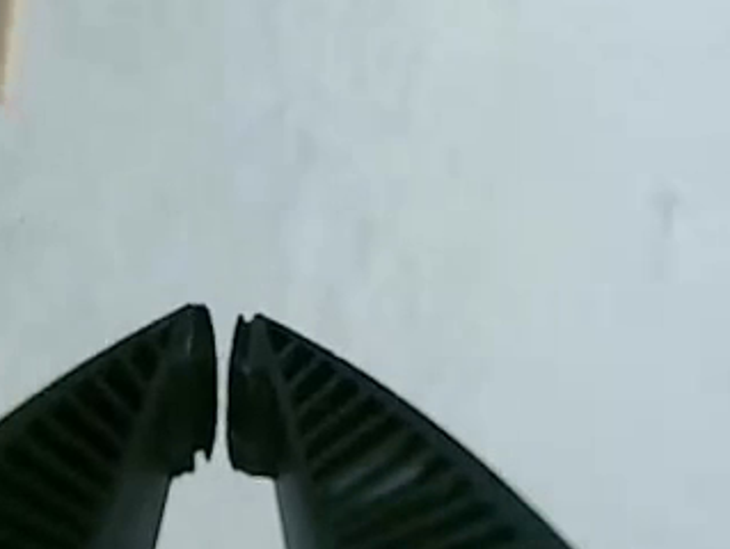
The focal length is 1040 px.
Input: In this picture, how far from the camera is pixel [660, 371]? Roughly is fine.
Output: 0.37 m
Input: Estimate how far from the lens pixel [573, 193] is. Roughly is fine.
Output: 0.37 m
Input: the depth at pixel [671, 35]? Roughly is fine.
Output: 0.44 m
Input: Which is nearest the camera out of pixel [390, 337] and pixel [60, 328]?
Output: pixel [60, 328]
